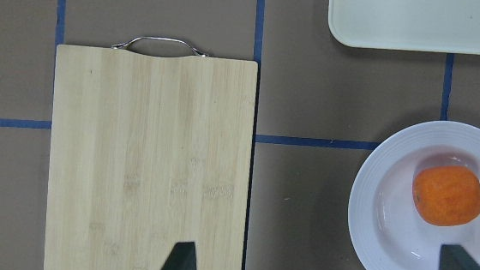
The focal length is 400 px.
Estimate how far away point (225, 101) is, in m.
0.496
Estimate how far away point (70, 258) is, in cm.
50.6
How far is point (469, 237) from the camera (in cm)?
50.9
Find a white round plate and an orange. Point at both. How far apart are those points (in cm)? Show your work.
White round plate: at (397, 245), depth ≈ 50.5 cm
Orange: at (448, 198), depth ≈ 44.3 cm
Gap in the image plane ≈ 8.2 cm
Depth gap = 50.5 − 44.3 = 6.2 cm
Total distance = √(gap in the image plane² + depth gap²) = √(8.2² + 6.2²) = 10.3 cm
